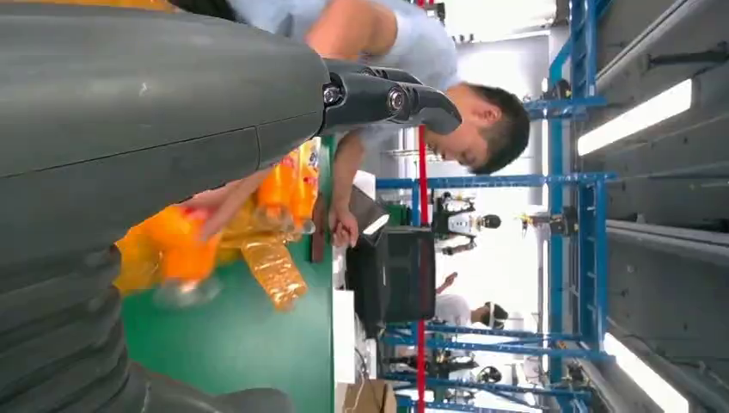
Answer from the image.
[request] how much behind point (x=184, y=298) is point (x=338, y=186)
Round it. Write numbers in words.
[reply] Fifty centimetres.
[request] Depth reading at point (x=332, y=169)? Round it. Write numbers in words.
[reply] One hundred one centimetres.
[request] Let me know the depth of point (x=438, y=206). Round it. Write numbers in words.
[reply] Three hundred ninety-three centimetres.
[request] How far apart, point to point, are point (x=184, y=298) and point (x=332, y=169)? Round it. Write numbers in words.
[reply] Sixty centimetres.
